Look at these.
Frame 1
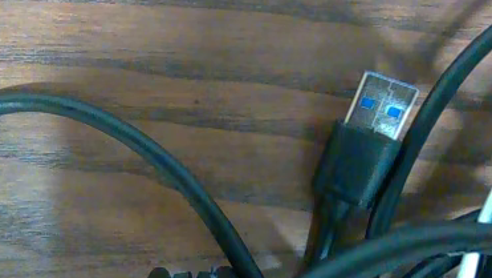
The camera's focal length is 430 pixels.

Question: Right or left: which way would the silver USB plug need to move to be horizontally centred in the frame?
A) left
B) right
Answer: A) left

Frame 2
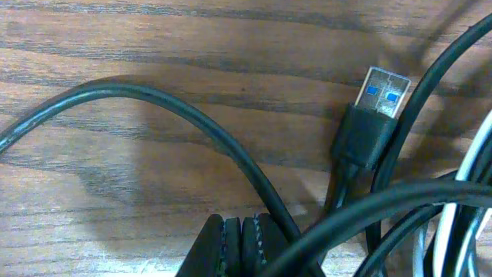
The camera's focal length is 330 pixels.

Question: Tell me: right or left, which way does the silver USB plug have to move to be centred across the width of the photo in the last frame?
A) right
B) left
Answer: B) left

